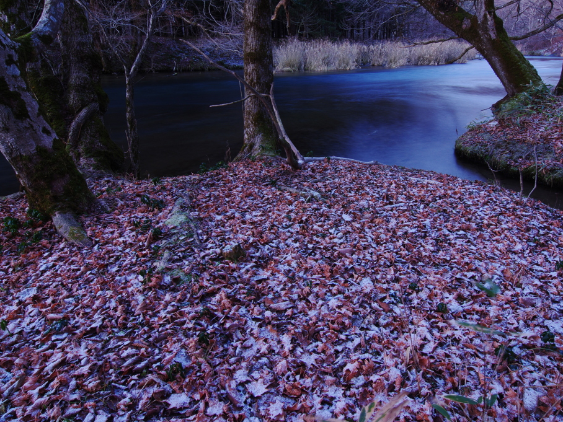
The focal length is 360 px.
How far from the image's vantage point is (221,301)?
326 centimetres

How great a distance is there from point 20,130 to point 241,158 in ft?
12.5

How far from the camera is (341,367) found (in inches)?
105

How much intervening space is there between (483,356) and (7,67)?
207 inches

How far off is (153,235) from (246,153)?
11.3 ft

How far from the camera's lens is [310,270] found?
372cm

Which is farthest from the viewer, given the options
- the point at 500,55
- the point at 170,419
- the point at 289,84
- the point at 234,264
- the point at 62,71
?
the point at 289,84

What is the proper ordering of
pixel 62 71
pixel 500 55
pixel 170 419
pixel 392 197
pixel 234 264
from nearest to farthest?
pixel 170 419 < pixel 234 264 < pixel 392 197 < pixel 62 71 < pixel 500 55

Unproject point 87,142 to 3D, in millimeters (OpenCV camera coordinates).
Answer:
(-3559, -1261, 6579)

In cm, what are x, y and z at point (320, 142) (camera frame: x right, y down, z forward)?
(134, -231, 1205)

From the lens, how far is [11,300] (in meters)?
3.25

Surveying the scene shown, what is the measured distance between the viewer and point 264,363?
2.71 m

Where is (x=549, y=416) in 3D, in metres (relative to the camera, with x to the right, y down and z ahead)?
(1.74, 1.34, 2.28)

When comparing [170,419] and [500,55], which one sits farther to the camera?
[500,55]

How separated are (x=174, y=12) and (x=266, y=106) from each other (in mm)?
4111

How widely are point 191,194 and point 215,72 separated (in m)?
22.4

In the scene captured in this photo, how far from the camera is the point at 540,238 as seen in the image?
4.56 meters

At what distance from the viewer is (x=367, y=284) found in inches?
139

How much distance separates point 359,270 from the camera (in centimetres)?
374

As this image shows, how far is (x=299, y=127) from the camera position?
1336 centimetres

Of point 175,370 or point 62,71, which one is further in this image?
point 62,71

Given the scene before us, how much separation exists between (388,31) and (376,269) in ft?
144

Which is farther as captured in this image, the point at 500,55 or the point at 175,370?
the point at 500,55
